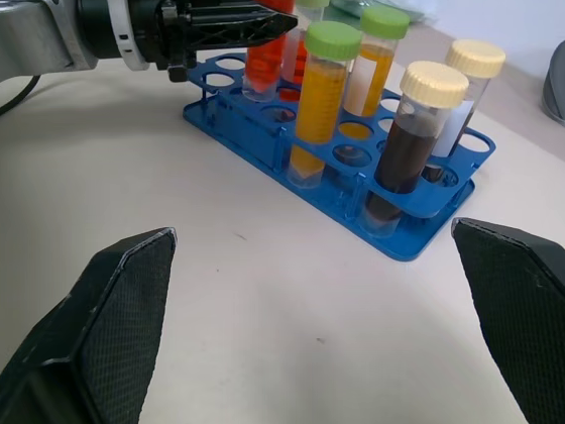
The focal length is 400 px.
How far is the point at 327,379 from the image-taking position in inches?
8.00

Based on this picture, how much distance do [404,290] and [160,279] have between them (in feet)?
0.65

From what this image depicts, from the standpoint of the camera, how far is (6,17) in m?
0.23

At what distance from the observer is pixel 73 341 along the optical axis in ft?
0.18

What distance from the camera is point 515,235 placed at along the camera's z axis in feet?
0.27

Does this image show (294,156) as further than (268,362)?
Yes

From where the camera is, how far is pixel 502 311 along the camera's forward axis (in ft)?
0.27

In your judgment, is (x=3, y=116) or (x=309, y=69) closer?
(x=309, y=69)

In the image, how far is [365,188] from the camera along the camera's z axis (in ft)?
0.89

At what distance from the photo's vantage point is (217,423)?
0.18 m

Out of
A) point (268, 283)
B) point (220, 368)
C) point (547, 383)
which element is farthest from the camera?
point (268, 283)

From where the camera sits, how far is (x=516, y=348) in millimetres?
77

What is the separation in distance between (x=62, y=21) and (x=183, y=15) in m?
0.07

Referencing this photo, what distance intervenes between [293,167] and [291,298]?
0.11 metres

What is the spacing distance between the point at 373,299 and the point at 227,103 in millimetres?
181

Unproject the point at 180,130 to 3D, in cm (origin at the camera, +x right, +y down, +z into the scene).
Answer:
(-8.9, -7.1, 35.0)

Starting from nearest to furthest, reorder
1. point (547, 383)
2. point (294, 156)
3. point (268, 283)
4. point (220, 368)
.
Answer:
point (547, 383) → point (220, 368) → point (268, 283) → point (294, 156)

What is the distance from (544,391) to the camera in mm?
69

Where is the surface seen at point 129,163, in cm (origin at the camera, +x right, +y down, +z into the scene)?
(-11.7, -3.7, 30.6)

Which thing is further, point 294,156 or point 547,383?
point 294,156

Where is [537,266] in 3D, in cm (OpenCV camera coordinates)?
(4.5, 1.0, 7.2)

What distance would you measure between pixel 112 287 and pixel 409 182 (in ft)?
0.71
